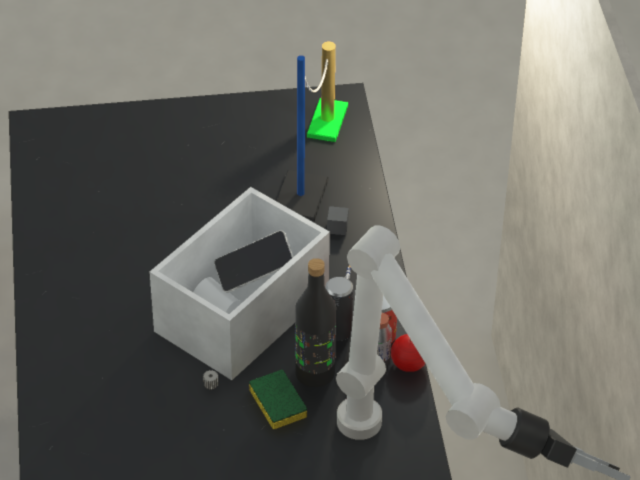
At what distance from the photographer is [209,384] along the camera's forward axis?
3754 millimetres

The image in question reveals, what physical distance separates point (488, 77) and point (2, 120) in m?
1.42

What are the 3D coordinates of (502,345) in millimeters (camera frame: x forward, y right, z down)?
(4941, 459, 265)

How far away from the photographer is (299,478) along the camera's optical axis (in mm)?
3616

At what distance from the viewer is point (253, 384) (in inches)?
147.26

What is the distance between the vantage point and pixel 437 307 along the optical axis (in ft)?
16.91

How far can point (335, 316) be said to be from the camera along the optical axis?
3.67 meters

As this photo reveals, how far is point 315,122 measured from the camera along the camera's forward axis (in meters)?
4.28

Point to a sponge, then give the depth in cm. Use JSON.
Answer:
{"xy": [278, 399], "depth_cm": 371.5}

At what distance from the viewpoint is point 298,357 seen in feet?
12.26

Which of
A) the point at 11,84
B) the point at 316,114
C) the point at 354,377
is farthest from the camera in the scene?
the point at 11,84

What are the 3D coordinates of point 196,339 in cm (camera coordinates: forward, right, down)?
(377.8, -23.7, 19.1)

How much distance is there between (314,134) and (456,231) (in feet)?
3.87

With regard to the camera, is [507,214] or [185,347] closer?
[185,347]

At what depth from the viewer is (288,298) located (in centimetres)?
381.5

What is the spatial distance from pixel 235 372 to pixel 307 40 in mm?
2305

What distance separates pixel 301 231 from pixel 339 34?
2.16 meters

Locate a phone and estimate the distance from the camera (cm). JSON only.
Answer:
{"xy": [253, 261], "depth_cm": 384.1}

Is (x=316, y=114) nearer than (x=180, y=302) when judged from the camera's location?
No
